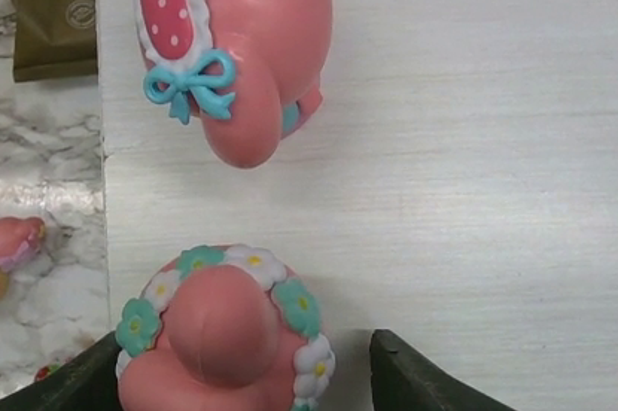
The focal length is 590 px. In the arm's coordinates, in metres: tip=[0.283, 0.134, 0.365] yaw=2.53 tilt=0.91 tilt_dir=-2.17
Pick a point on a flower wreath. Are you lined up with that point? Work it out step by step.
Flower wreath: pixel (137, 332)
Spot straight below the gripper: (251, 342)
Gap right in the image ≈ -0.020 m
Gap up in the image ≈ 0.006 m
Image right, in the arm's axes = (cos(yaw), sin(yaw)) = (cos(2.53), sin(2.53)) = (-0.819, 0.574)
Image up, in the arm's axes = (-sin(yaw), cos(yaw)) = (-0.574, -0.819)
Move = gap right × image right + gap up × image up = -0.020 × (-0.819, 0.574) + 0.006 × (-0.574, -0.819) = (0.013, -0.016) m
Target = tip + move = (0.283, 0.134) + (0.013, -0.016) = (0.296, 0.118) m
Distance to move = √(0.013² + (-0.016)²) = 0.021 m
Lined up (within 0.02 m)? 0.021 ≥ 0.02, so no
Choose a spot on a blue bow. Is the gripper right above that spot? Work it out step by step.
Blue bow: pixel (192, 82)
Spot straight below the gripper: (251, 342)
Gap right in the image ≈ -0.007 m
Gap up in the image ≈ 0.050 m
Image right, in the arm's axes = (cos(yaw), sin(yaw)) = (cos(2.53), sin(2.53)) = (-0.819, 0.574)
Image up, in the arm's axes = (-sin(yaw), cos(yaw)) = (-0.574, -0.819)
Move = gap right × image right + gap up × image up = -0.007 × (-0.819, 0.574) + 0.050 × (-0.574, -0.819) = (-0.023, -0.045) m
Target = tip + move = (0.283, 0.134) + (-0.023, -0.045) = (0.260, 0.089) m
Distance to move = √((-0.023)² + (-0.045)²) = 0.051 m
Lined up (within 0.02 m)? 0.051 ≥ 0.02, so no
